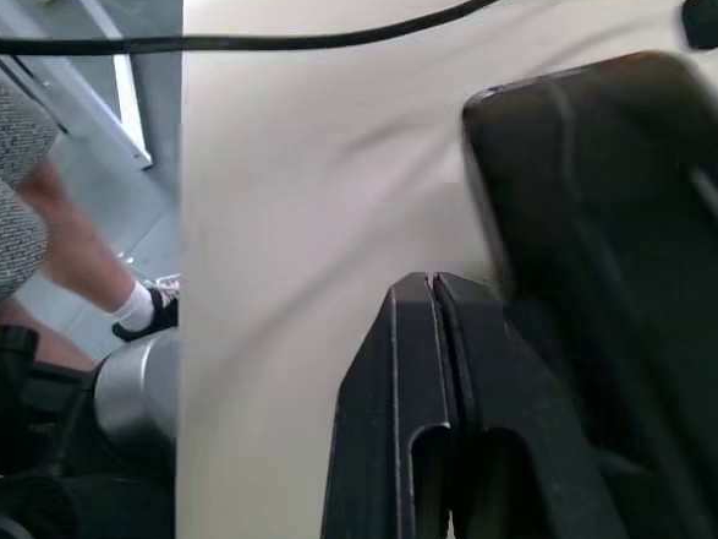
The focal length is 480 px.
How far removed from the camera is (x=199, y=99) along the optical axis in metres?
0.251

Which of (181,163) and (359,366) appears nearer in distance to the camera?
(359,366)

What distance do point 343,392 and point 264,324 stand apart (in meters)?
0.107

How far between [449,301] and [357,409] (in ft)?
0.078

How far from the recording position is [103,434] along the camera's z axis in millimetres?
309

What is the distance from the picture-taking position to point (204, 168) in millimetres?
223

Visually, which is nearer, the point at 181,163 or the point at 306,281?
the point at 306,281

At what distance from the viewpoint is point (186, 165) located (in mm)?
228

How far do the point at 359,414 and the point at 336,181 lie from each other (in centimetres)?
14.5

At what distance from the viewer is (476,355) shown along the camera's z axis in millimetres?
65

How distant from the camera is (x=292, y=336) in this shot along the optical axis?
0.164 m

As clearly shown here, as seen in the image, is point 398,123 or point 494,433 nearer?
point 494,433

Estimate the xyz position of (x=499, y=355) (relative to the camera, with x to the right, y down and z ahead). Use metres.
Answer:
(0.019, 0.012, 0.066)

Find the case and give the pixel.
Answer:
(624, 201)

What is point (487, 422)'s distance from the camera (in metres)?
0.058

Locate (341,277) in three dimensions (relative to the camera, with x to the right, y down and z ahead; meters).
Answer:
(-0.006, 0.003, 0.171)

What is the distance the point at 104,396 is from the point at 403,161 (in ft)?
0.829

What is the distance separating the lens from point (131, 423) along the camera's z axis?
1.008ft
